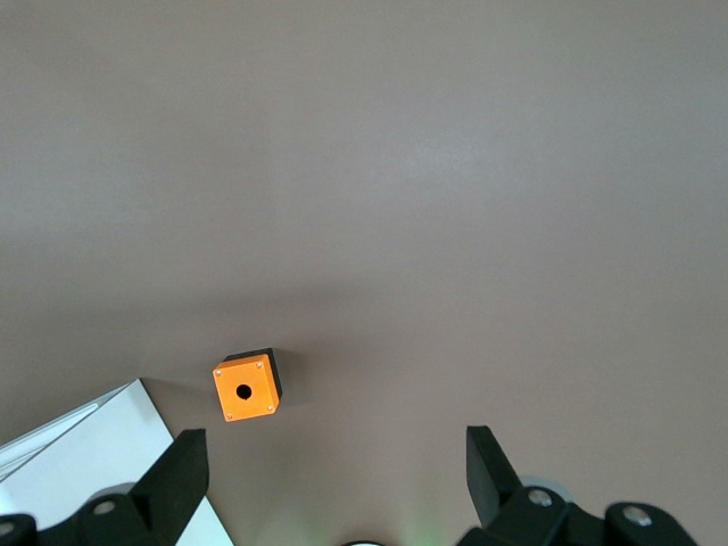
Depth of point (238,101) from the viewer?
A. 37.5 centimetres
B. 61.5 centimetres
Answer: B.
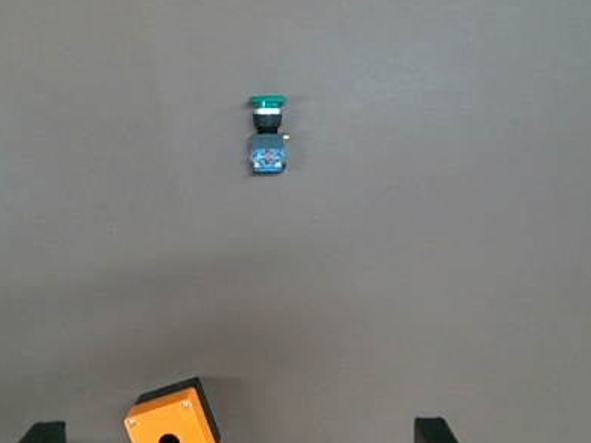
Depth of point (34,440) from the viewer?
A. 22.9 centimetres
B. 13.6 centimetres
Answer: B.
